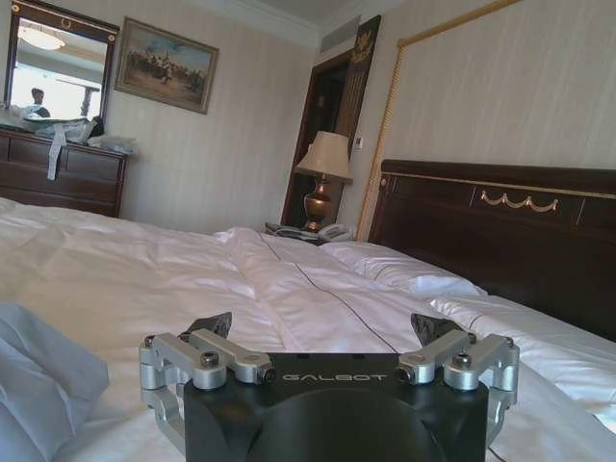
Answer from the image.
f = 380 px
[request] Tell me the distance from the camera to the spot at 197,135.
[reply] It's roughly 11.9 ft from the lens.
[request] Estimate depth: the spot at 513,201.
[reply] Looks like 5.1 ft.
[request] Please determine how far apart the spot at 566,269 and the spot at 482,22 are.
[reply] Approximately 4.3 ft.
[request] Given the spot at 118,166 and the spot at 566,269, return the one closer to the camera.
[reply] The closer one is the spot at 566,269.
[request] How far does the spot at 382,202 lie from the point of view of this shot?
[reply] I'd say 7.8 ft.
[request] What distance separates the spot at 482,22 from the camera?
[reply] Estimated at 6.2 ft.
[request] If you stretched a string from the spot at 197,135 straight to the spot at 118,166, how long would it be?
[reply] About 2.9 ft, straight-line.
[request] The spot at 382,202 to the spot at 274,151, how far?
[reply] It comes to 6.2 ft.
